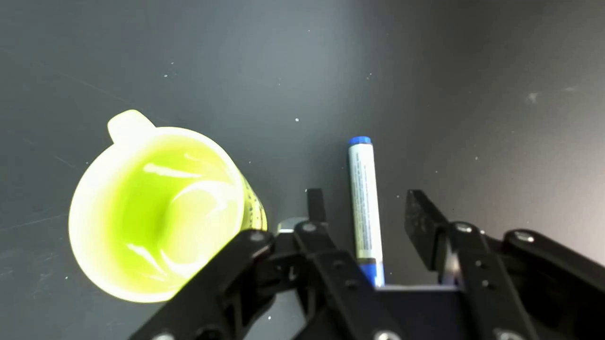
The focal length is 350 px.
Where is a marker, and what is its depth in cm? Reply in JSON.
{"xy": [366, 210], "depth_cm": 25.7}
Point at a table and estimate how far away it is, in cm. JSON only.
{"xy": [283, 62], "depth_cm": 29.8}
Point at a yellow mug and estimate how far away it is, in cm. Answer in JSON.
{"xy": [156, 213], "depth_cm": 24.9}
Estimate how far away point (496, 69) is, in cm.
29.1
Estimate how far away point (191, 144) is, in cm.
18.0
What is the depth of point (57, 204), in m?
0.27
